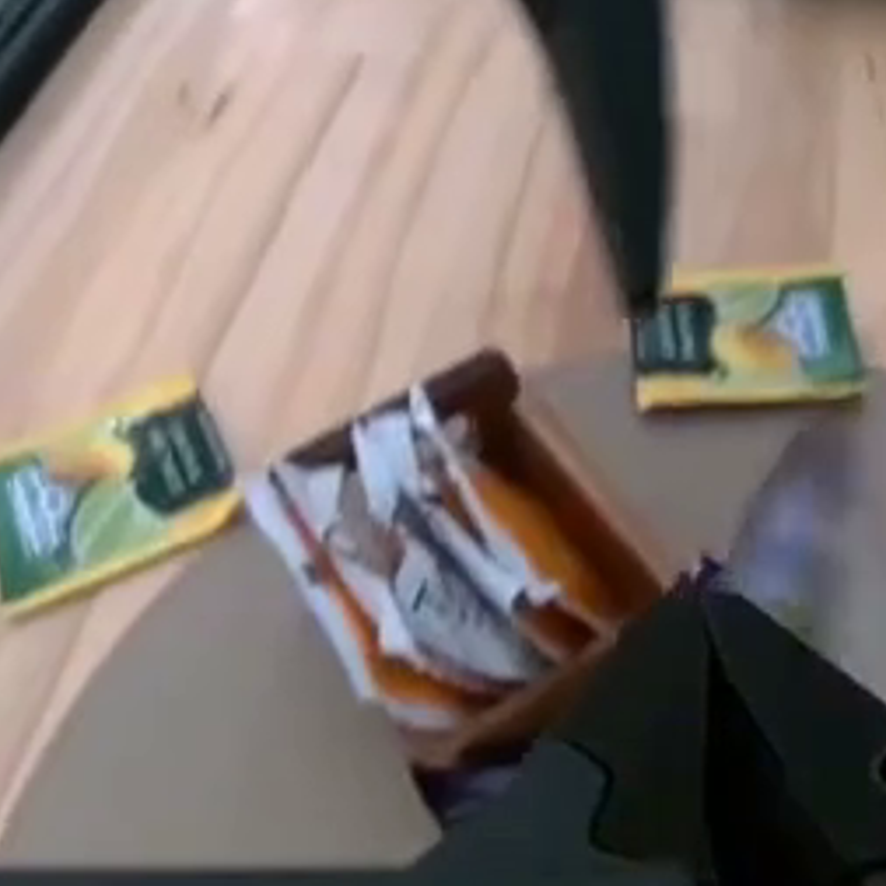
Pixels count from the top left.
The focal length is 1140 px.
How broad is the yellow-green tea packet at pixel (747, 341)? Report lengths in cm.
7.3 cm
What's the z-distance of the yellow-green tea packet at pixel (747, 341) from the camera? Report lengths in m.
0.384 m
